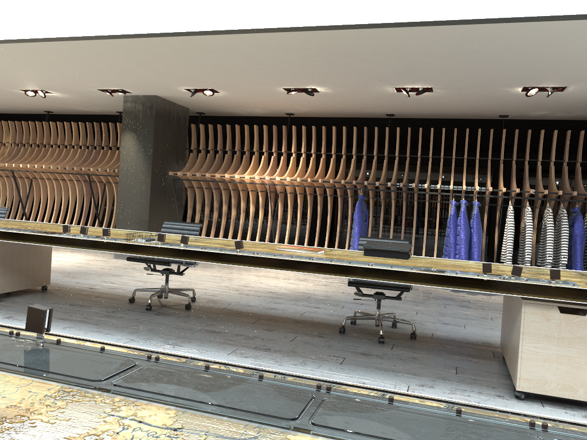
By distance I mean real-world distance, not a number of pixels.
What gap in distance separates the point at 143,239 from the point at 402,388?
2215 millimetres

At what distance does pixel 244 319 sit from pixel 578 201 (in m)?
5.17

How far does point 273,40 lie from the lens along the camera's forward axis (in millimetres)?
5186

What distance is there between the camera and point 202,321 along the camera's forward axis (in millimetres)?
4675

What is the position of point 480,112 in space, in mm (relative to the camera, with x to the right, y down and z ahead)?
(2990, -1578, 8121)

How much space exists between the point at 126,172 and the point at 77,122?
5887mm

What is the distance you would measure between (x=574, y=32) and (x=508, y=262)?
3540 mm

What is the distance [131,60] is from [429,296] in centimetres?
491

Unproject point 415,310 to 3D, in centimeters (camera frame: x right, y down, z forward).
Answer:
(141, 114, 584)

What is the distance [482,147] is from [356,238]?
712 centimetres

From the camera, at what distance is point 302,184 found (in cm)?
907

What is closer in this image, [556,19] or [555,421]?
[555,421]

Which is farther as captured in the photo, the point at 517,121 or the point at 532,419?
the point at 517,121

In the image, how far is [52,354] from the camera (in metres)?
1.16

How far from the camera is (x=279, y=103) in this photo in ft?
27.9

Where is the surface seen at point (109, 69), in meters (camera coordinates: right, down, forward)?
(-2.48, -1.91, 6.85)

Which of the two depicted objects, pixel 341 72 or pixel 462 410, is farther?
pixel 341 72

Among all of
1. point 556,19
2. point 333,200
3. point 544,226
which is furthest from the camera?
point 333,200

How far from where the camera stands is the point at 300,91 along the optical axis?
7.48m

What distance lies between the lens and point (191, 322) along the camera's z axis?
4.61 meters

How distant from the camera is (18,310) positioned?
462cm

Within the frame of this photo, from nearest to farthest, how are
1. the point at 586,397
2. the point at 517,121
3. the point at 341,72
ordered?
the point at 586,397 < the point at 341,72 < the point at 517,121

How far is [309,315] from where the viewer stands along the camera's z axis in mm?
5181
